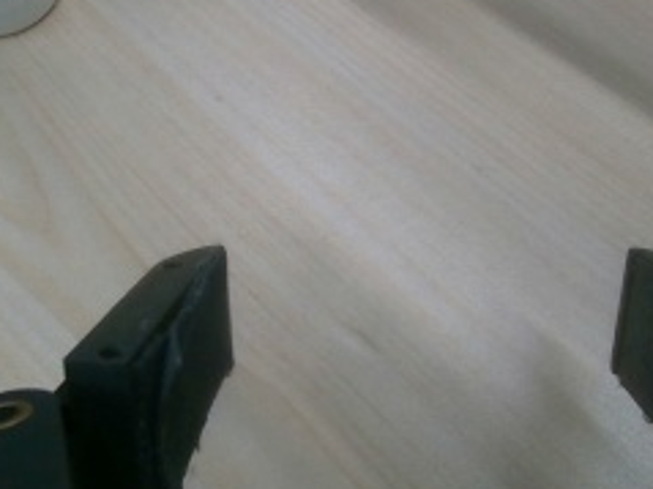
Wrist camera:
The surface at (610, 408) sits 113 millimeters from the camera.
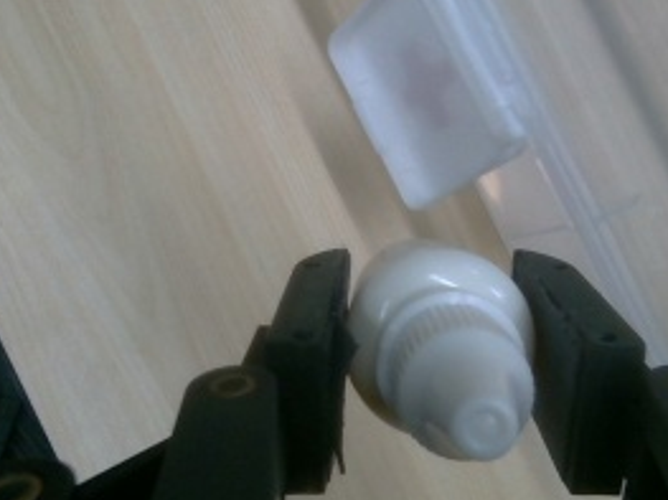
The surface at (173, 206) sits 247 millimeters from the camera.
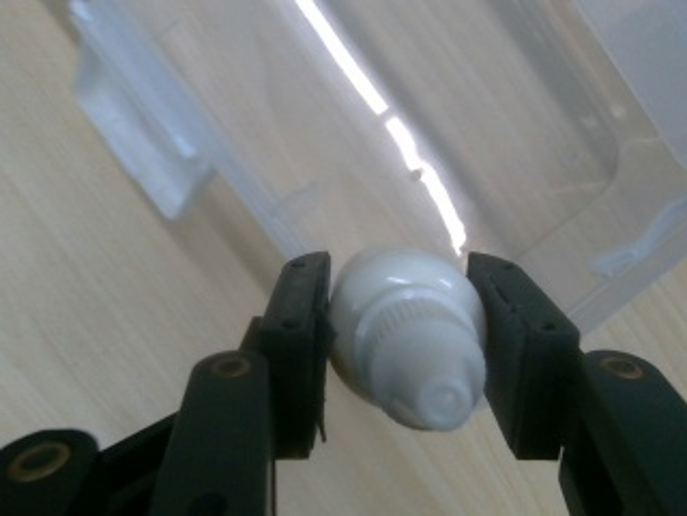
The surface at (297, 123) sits 252 millimeters from the camera.
